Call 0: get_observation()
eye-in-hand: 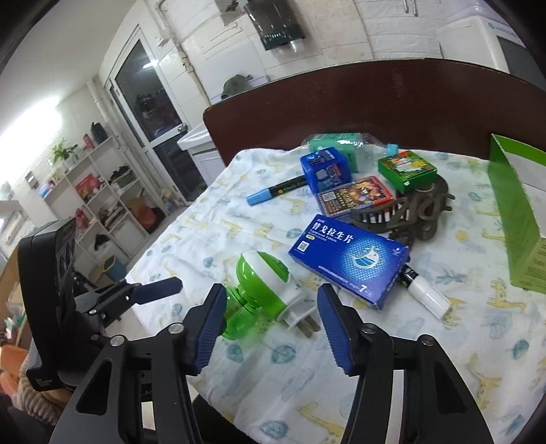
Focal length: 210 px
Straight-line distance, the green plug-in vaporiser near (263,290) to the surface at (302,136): 12in.
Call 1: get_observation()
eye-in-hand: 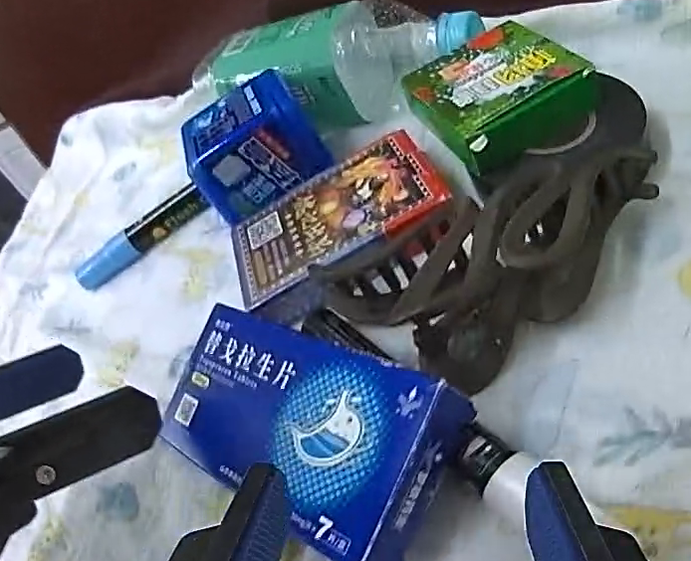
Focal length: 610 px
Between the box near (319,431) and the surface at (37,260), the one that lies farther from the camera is the surface at (37,260).
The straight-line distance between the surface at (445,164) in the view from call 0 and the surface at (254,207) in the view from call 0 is 12in.
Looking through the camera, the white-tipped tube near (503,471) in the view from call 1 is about 6in away.
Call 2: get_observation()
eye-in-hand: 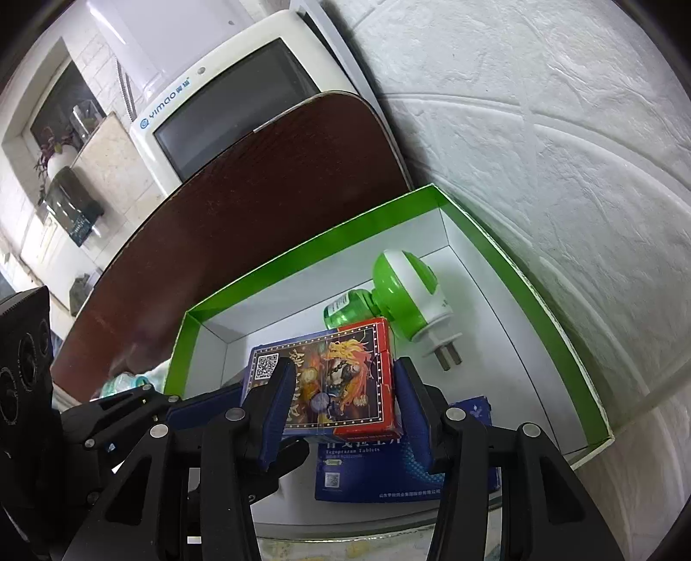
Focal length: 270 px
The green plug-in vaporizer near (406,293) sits 6in from the camera.
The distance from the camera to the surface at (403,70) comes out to 5in.
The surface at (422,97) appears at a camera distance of 5in.
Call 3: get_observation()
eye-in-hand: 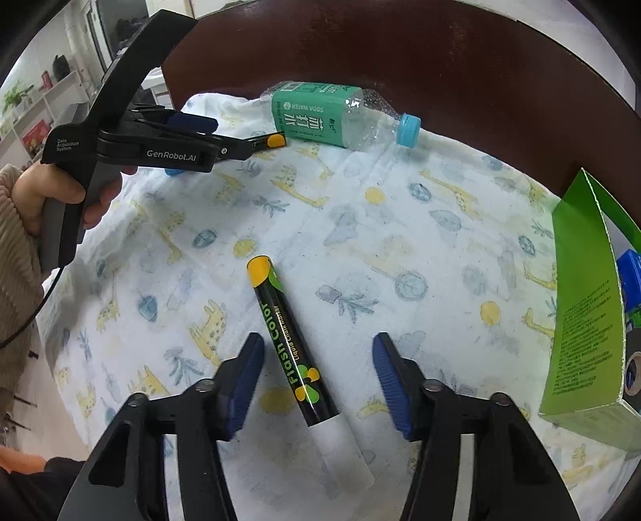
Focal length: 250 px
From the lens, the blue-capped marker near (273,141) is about 8in away.
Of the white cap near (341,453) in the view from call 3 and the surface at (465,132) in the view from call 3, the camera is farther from the surface at (465,132) in the view from call 3.
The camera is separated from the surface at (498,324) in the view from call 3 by 5in.
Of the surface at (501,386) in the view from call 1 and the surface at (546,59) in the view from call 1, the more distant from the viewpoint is the surface at (546,59) in the view from call 1.
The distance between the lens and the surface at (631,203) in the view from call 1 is 8in.
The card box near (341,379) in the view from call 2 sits 5in from the camera.
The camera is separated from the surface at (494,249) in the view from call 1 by 7in.
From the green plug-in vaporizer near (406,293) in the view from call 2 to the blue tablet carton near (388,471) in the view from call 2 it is 4in.
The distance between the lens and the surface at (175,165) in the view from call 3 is 5in.
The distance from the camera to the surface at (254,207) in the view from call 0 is 13in.
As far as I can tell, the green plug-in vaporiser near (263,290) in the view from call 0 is 6in from the camera.
